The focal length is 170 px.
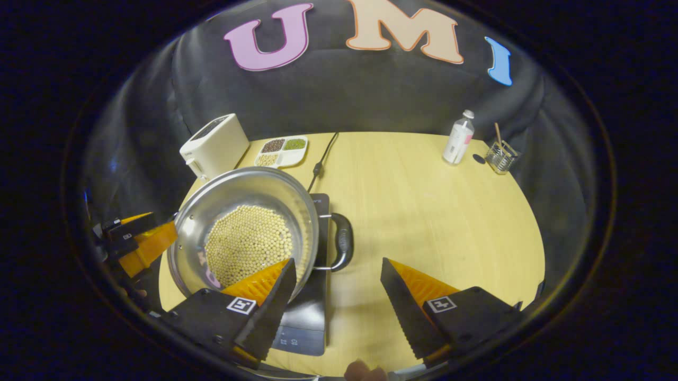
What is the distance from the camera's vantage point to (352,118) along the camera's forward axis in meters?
0.51

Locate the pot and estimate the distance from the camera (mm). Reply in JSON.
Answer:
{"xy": [238, 200], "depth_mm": 272}

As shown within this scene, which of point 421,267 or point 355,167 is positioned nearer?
point 421,267

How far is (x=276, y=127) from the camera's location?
0.54m

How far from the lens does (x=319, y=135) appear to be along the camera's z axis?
1.777ft

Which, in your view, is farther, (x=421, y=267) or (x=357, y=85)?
(x=357, y=85)

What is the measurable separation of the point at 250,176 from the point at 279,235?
117 millimetres

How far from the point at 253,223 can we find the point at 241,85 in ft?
1.62

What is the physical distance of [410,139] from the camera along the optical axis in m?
0.50

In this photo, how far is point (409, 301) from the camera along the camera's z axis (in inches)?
3.01

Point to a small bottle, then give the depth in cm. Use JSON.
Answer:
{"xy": [458, 137], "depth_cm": 35.0}

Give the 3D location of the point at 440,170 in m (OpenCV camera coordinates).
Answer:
(0.278, -0.075, 0.403)

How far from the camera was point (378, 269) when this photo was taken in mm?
258

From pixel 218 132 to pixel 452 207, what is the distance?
2.084 ft

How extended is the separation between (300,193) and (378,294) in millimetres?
219

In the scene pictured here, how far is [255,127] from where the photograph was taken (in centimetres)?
51.7

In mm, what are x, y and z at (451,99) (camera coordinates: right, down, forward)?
(375, -366, 392)

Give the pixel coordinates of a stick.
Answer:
[498,133]

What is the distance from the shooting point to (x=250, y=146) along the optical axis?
54.1cm
